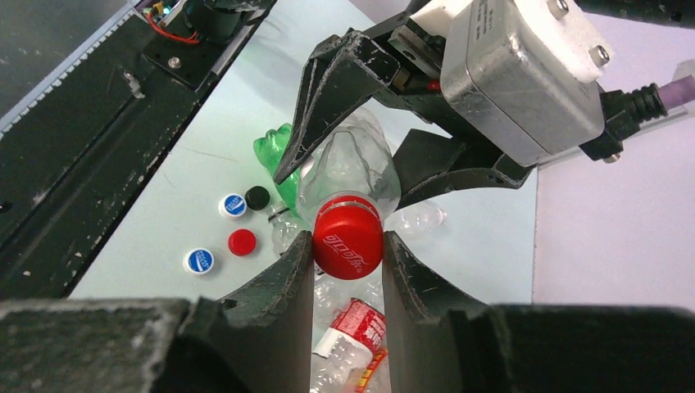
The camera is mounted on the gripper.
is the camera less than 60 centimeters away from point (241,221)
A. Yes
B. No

A.

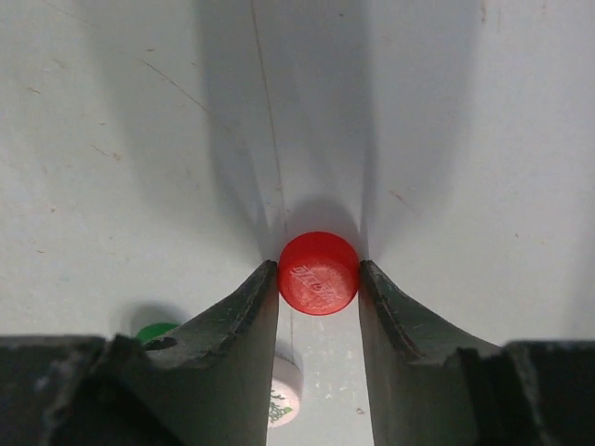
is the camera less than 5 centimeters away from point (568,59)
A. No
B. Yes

A.

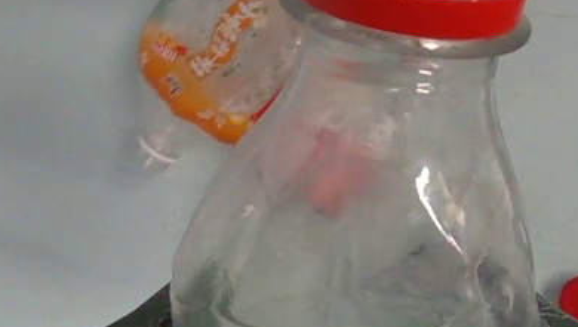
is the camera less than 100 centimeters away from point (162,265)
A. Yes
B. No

A.

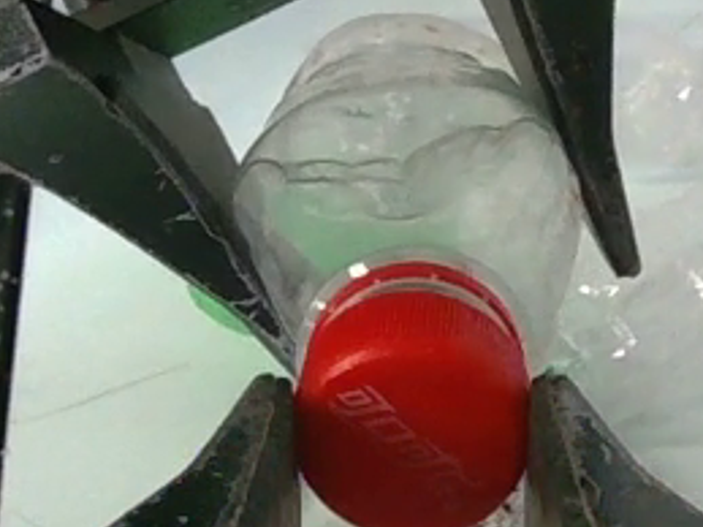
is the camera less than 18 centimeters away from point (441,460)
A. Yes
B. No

A.

